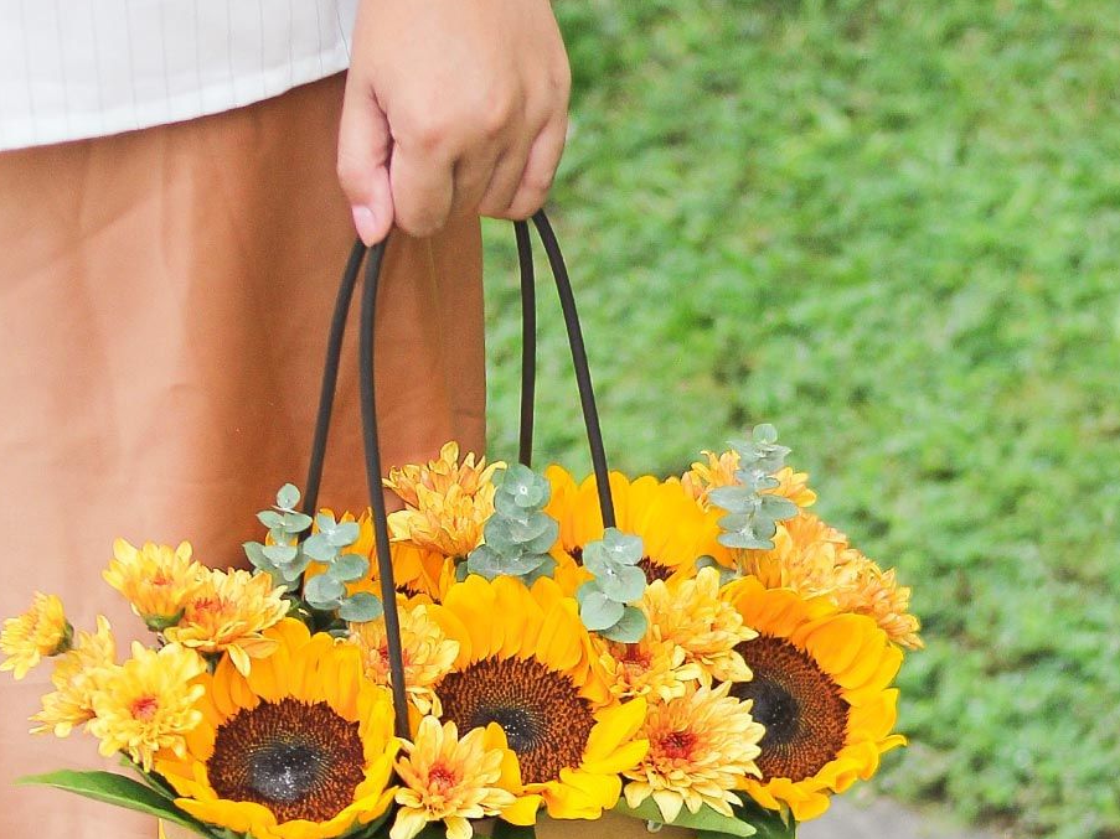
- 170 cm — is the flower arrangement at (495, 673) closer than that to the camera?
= Yes
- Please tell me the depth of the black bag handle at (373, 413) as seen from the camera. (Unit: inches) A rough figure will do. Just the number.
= 49
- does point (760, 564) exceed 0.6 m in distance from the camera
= Yes
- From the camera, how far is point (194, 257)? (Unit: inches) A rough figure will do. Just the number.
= 50
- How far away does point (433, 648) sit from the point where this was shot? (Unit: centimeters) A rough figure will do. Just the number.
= 123
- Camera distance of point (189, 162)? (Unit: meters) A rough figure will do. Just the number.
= 1.27
